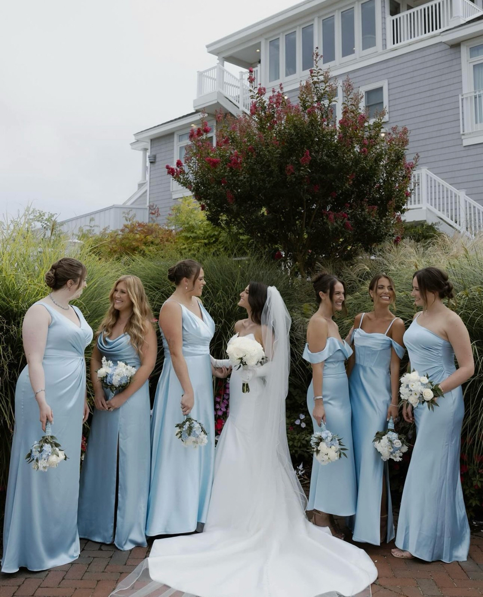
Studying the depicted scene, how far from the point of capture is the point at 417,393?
3.98 meters

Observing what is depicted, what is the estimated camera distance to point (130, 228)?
1219 cm

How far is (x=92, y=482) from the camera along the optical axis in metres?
4.49

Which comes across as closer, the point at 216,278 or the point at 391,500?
the point at 391,500

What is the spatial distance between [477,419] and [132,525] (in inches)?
123

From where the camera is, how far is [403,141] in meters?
8.30

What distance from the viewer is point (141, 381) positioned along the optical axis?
4480 mm

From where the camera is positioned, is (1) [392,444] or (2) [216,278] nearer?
(1) [392,444]

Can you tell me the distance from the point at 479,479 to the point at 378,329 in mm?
1624

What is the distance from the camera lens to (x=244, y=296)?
499 centimetres

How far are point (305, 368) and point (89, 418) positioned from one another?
8.47 ft

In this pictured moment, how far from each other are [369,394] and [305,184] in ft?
13.0

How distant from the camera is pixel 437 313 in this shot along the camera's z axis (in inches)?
166

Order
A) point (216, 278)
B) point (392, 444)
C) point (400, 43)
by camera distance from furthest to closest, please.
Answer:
point (400, 43)
point (216, 278)
point (392, 444)

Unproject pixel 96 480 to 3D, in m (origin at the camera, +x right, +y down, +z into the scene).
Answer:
(-1.23, 1.55, 4.47)

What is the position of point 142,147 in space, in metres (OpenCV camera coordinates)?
(-4.36, -6.66, 23.12)

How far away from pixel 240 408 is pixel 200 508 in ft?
3.03

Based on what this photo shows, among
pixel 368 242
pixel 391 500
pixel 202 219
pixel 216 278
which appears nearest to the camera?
pixel 391 500

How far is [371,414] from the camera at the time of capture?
450 centimetres

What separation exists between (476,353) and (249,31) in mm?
16943

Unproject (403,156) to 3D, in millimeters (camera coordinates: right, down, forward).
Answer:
(2588, -2260, 8375)

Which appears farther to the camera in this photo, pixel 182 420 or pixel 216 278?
pixel 216 278

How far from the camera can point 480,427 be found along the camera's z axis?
4.57 m
